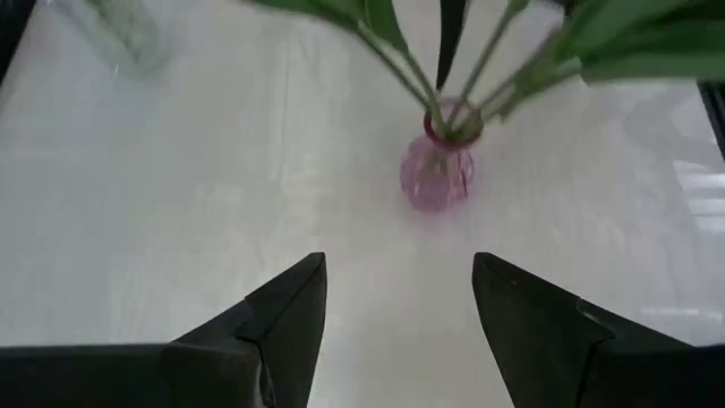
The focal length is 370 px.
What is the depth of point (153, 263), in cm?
31.5
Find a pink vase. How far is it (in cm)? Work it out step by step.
Location: (432, 197)
Edges: (406, 154), (470, 184)
Span in the image = √((470 − 406)² + (184 − 154)²) = 71 px
Actual span ≈ 6.5 cm
Depth = focal length × actual span ÷ span in the image = 370 × 6.5 ÷ 71 = 33.9 cm
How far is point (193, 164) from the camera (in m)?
0.345
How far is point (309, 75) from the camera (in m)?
0.377
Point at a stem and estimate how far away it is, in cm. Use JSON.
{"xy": [403, 78], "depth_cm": 36.8}
